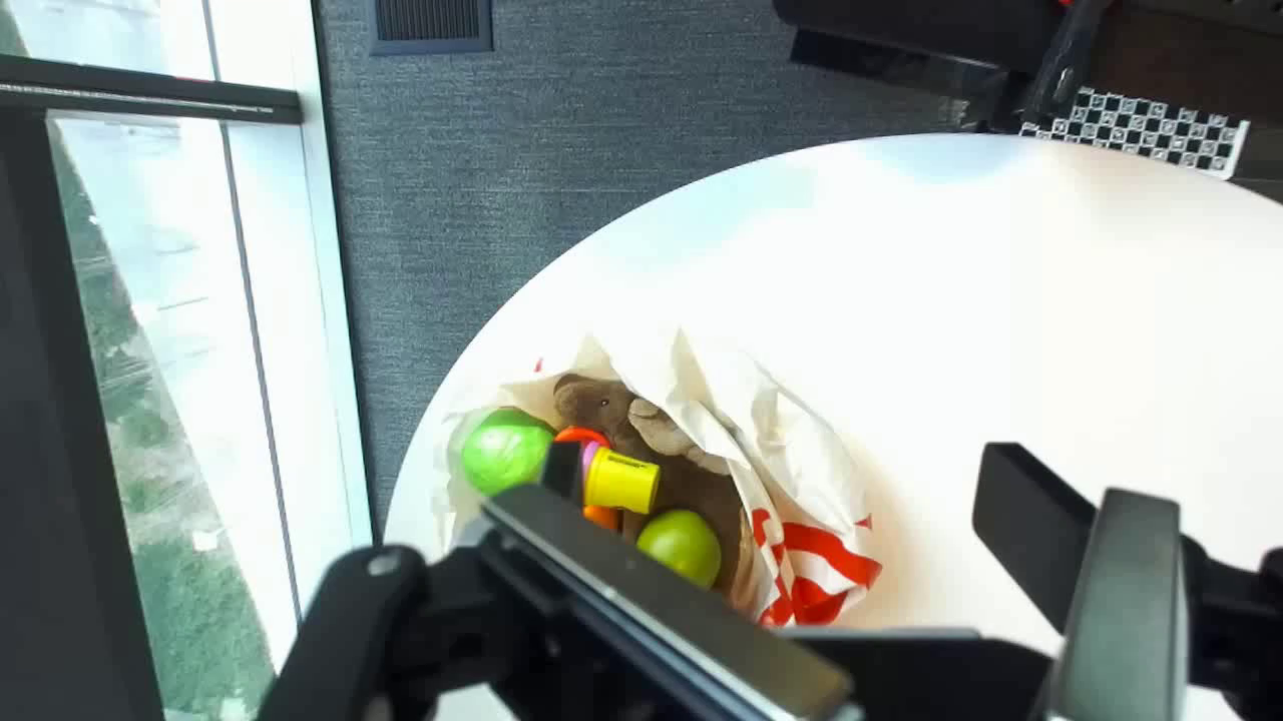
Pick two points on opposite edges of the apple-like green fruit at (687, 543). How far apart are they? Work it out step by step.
Actual size ≈ 6.3 cm
Opposite edges: (650, 520), (720, 564)
Size in pixels = √((720 − 650)² + (564 − 520)²) = 83 px
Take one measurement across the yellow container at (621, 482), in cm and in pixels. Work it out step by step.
Actual size ≈ 3.8 cm
Opposite edges: (617, 506), (625, 456)
Size in pixels = √((625 − 617)² + (506 − 456)²) = 51 px
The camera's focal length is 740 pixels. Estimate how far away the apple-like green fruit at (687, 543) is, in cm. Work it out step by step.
Depth = focal length × actual size / size in pixels = 740 × 6.3 / 83 = 56.2 cm
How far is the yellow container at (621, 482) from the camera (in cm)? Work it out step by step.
Depth = focal length × actual size / size in pixels = 740 × 3.8 / 51 = 55.1 cm
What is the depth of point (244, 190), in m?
1.465
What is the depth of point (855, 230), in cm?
55.2
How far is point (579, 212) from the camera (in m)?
1.357
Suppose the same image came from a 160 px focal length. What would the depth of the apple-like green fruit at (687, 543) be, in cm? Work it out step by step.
Depth = focal length × actual size / size in pixels = 160 × 6.3 / 83 = 12.1 cm
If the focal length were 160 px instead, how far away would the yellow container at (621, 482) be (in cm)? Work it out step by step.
Depth = focal length × actual size / size in pixels = 160 × 3.8 / 51 = 11.9 cm
